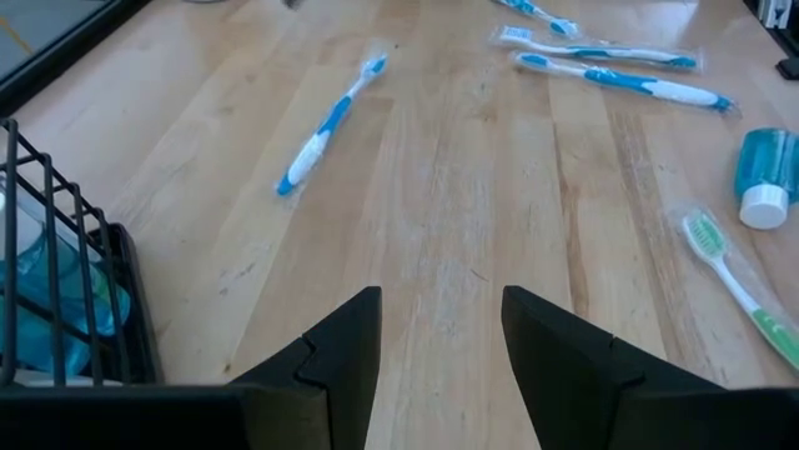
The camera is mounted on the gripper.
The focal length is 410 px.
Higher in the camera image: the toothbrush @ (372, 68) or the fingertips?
the toothbrush @ (372, 68)
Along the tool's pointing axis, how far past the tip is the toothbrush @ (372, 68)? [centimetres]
32.4 cm
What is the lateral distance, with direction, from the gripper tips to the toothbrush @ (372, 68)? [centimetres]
left by 4.0 cm
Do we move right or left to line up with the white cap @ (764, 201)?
right
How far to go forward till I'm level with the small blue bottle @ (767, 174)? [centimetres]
16.8 cm
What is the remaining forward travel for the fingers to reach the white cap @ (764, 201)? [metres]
0.149 m
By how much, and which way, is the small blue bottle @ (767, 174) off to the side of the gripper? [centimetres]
right by 23.3 cm
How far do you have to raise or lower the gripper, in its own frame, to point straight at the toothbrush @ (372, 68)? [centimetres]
up by 6.8 cm
